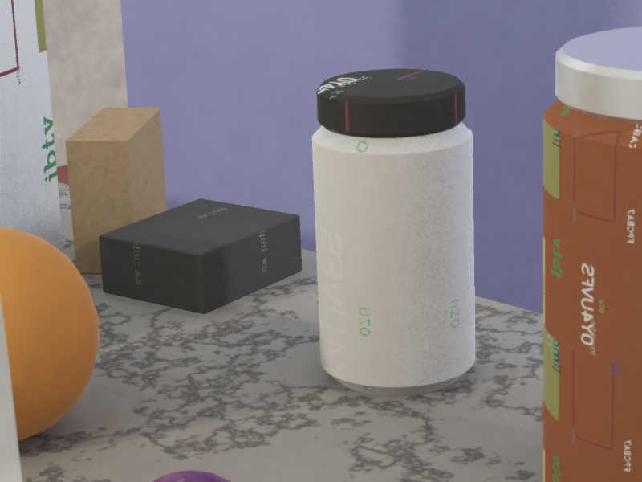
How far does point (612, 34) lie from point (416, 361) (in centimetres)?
16.8

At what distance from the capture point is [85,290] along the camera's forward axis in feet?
2.034

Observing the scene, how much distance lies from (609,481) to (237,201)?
64.2 cm

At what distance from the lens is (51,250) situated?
2.028 ft

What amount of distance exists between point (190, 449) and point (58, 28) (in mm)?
3381

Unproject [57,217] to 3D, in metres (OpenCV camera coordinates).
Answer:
(-0.121, -0.011, 0.798)

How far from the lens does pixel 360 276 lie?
2.101ft

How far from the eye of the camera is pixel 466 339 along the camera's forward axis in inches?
25.96

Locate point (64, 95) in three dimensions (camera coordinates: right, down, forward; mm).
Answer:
(-581, -328, 3953)

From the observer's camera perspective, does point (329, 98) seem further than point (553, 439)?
Yes

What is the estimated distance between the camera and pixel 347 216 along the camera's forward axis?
636 millimetres

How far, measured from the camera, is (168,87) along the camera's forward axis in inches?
45.39

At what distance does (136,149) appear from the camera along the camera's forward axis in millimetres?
809

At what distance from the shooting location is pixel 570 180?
1.624ft

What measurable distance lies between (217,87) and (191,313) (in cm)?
38.2

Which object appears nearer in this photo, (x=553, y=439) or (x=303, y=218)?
(x=553, y=439)

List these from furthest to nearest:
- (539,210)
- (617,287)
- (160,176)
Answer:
(539,210), (160,176), (617,287)
